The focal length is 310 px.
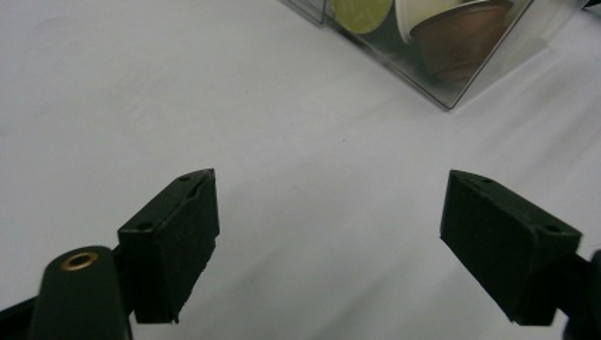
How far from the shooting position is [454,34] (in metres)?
0.220

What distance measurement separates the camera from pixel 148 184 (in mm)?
174

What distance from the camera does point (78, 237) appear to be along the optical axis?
0.502 feet

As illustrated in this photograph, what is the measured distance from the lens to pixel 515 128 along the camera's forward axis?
25.3 cm

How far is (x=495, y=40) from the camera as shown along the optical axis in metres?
0.206

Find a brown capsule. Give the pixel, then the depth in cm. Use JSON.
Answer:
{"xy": [455, 34], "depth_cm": 21.9}

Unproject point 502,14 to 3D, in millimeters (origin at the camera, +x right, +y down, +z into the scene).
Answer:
(130, -100, 196)

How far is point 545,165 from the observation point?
23.2 cm

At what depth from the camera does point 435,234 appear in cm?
18.6

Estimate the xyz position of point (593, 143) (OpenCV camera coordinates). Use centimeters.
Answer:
(24.4, -2.2, 25.5)

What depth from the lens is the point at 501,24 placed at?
20.0cm
